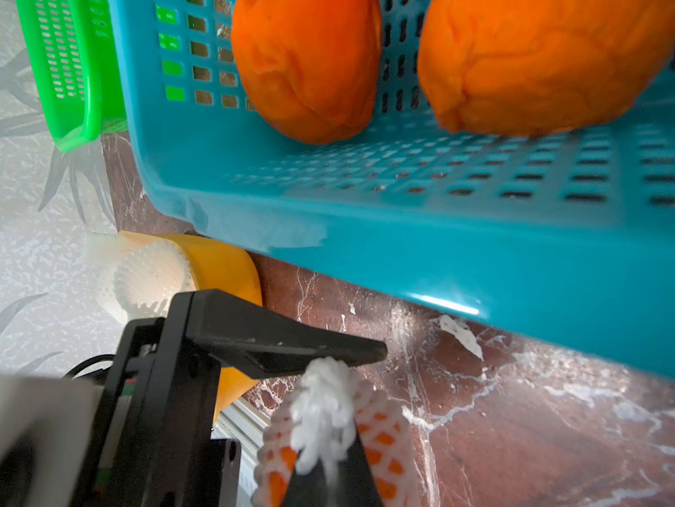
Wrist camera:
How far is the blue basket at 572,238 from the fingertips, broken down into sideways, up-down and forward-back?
right by 3.3 centimetres, up by 7.2 centimetres and back by 2.7 centimetres
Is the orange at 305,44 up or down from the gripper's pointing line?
up
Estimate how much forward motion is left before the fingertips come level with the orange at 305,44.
7.0 centimetres
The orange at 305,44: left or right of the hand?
left
